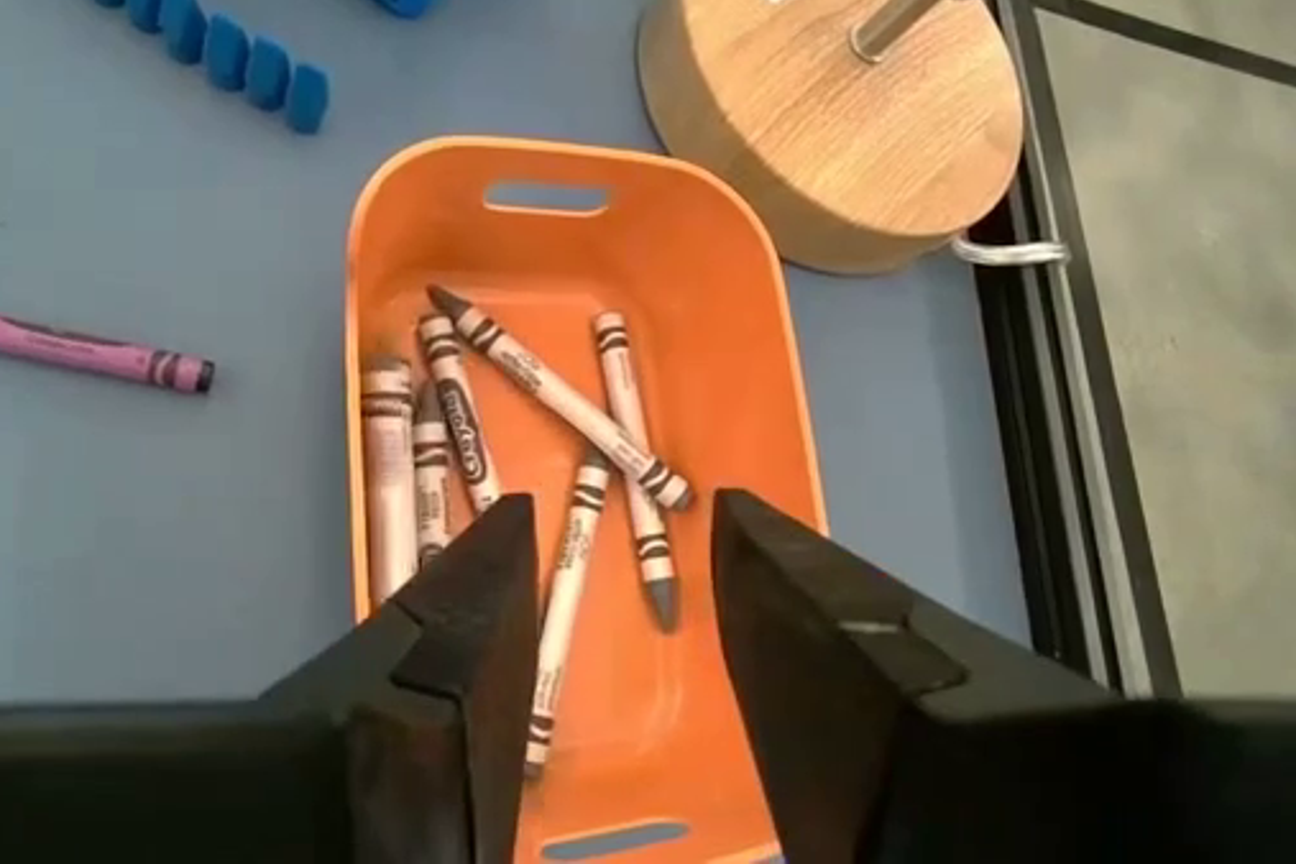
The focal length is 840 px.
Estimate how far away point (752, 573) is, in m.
0.089
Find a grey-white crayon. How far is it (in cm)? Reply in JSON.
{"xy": [497, 343], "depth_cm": 22.9}
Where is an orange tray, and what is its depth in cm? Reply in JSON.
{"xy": [665, 259], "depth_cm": 22.9}
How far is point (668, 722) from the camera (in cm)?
22.2
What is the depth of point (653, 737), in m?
0.219
